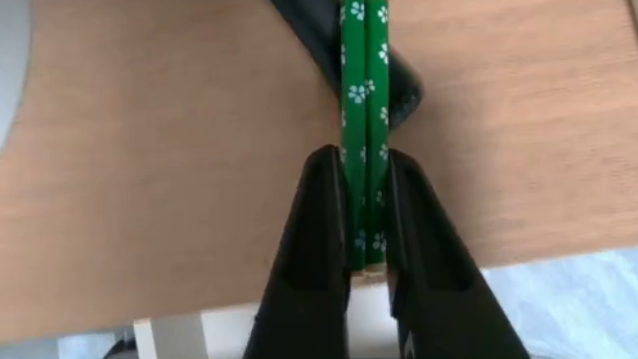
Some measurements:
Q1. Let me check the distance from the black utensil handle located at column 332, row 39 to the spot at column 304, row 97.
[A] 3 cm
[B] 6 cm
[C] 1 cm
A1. A

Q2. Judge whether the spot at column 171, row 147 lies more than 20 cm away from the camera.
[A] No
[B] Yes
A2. A

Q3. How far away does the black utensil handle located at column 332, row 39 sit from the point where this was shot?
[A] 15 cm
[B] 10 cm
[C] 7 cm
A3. A

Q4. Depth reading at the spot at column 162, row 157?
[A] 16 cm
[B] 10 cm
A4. A

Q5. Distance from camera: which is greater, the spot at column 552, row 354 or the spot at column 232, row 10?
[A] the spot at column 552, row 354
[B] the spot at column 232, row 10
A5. A

